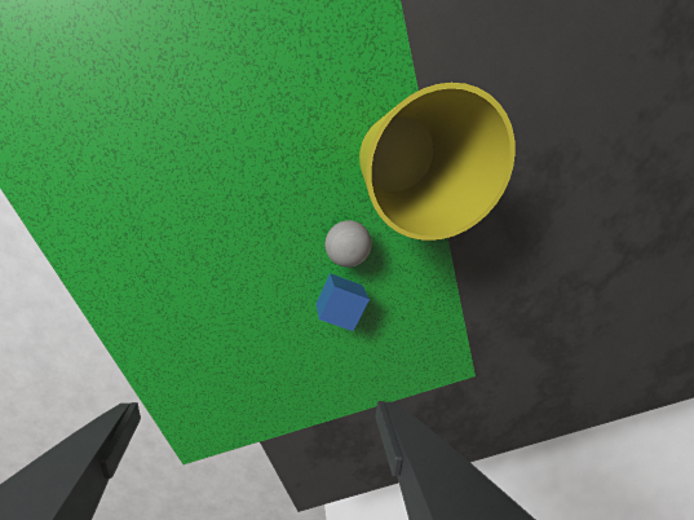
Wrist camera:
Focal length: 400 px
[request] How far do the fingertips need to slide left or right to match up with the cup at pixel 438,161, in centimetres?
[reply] 13.3 cm to the right
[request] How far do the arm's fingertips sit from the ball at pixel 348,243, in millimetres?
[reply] About 219 mm
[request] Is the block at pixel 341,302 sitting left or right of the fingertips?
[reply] Right
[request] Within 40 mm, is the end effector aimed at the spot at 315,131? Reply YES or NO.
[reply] NO
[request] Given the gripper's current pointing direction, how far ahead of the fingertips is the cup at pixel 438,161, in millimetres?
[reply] About 236 mm
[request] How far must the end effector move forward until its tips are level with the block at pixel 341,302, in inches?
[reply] About 8.5 in
